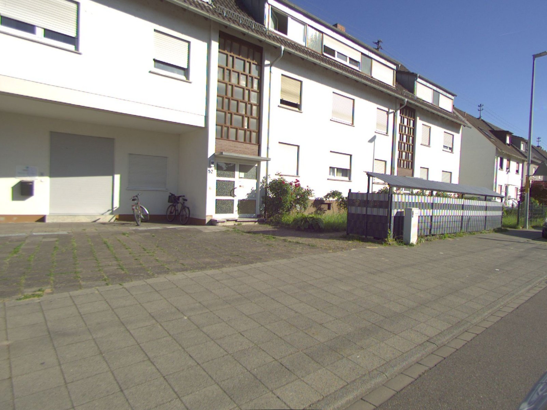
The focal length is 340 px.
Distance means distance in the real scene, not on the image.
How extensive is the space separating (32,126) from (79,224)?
3.55 m

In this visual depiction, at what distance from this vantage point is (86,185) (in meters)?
12.3

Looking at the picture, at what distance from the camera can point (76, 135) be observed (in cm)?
1198

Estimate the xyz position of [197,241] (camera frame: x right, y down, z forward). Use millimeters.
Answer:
(-1842, 851, 8311)

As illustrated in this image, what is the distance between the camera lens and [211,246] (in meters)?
7.72

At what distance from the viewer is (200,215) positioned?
12.4 metres

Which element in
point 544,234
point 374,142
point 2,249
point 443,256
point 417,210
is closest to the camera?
point 2,249

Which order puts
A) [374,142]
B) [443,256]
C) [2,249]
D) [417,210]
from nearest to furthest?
[2,249], [443,256], [417,210], [374,142]

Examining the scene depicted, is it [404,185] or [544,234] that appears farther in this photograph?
[544,234]

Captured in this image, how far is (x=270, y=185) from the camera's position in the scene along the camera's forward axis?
13.0m

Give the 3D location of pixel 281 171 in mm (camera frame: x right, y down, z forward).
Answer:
(332, -1295, 13466)

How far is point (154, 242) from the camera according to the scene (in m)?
8.07

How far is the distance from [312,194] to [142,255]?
858 centimetres

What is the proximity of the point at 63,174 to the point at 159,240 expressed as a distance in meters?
5.81

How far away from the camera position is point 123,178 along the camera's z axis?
12790 millimetres

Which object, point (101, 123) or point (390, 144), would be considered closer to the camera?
point (101, 123)

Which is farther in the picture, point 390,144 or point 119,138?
point 390,144

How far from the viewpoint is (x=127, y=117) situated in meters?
11.0

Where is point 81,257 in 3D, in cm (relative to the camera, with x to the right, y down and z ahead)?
(-339, 89, 612)

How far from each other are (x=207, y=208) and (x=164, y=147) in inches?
132

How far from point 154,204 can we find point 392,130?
44.9 feet

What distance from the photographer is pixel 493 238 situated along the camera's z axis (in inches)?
442

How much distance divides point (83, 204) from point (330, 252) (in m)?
9.39
